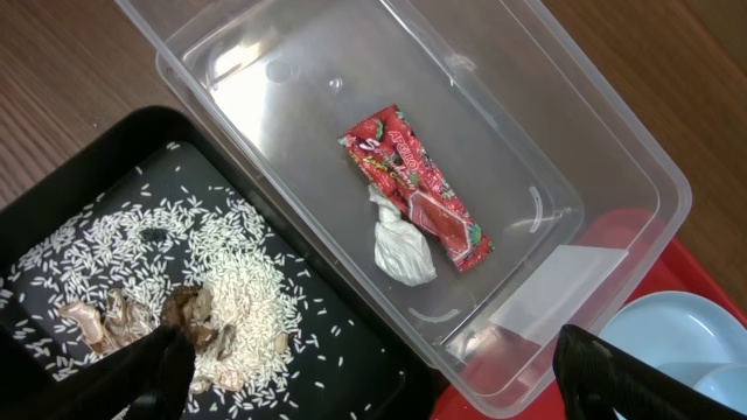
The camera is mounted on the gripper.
Question: vertical gripper-frame offset to the black tray at (382, 379) in millimeters?
Answer: down: 161

Question: How far ahead along the tool axis is the black tray at (382, 379) from the TCP in millimeters? Digits only.
Answer: 123

Question: How far is it from the fingertips to the red serving tray at (678, 273) in millimeters? Digits only.
Answer: 355

